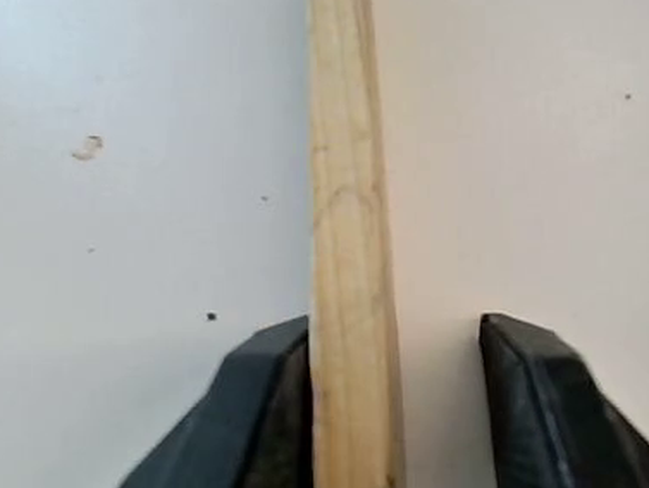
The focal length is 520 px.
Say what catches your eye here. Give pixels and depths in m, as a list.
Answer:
- thin crossbar (353, 223): 0.086 m

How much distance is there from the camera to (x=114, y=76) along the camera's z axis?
0.135 metres

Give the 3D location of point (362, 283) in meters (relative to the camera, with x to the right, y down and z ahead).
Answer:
(0.006, 0.006, 0.082)

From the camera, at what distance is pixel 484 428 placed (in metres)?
0.090

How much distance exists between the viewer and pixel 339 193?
0.288ft

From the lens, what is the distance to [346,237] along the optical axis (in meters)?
0.085

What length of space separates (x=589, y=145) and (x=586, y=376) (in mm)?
60

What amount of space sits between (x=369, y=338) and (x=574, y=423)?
31mm

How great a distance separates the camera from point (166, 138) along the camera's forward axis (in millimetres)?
125

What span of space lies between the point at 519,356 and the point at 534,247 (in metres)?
0.037

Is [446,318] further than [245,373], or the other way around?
[446,318]

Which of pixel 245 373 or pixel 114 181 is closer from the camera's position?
pixel 245 373

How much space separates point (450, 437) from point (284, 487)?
0.035 meters

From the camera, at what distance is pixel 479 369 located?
91 millimetres

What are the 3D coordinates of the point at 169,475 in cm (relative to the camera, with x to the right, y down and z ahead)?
(-1.8, 2.7, 6.1)

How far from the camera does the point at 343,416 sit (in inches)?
2.90

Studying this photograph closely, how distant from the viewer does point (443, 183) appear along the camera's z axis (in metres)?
0.110
